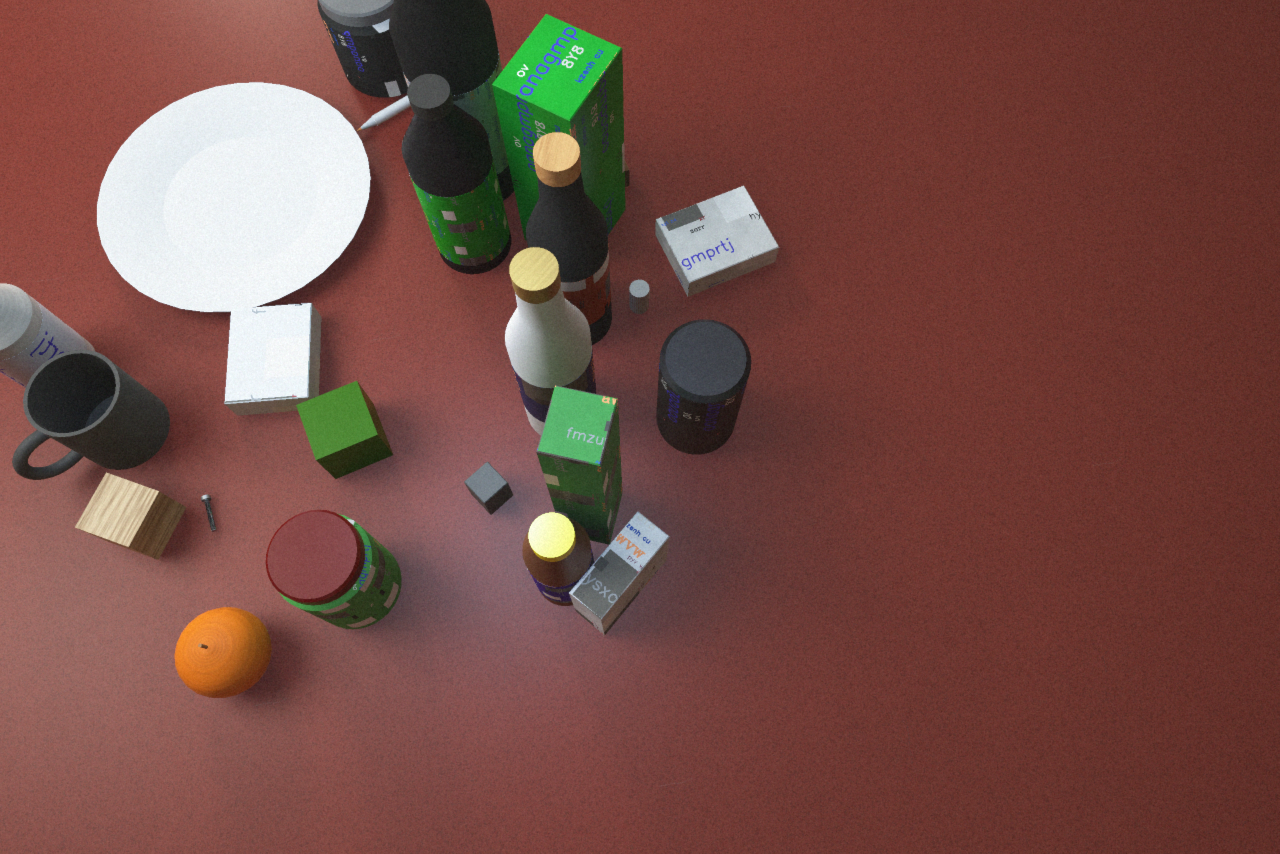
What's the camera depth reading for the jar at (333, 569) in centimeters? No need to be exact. about 62 cm
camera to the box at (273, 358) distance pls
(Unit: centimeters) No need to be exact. about 76 cm
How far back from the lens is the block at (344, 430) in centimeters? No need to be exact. about 72 cm
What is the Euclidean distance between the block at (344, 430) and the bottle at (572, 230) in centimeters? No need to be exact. about 24 cm
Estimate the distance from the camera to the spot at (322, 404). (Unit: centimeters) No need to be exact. about 72 cm
